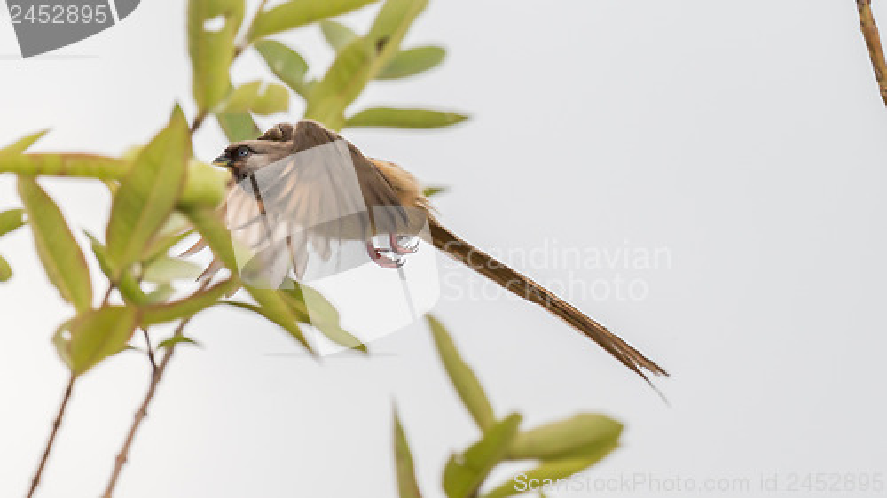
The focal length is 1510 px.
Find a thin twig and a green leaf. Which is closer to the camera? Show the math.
Thin twig: at (142, 412), depth ≈ 108.5 cm
Green leaf: at (148, 194), depth ≈ 88.7 cm
Depths: 88.7 < 108.5
Answer: green leaf
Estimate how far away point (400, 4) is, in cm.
109.5
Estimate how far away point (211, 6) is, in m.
1.004
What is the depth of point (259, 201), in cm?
111.5
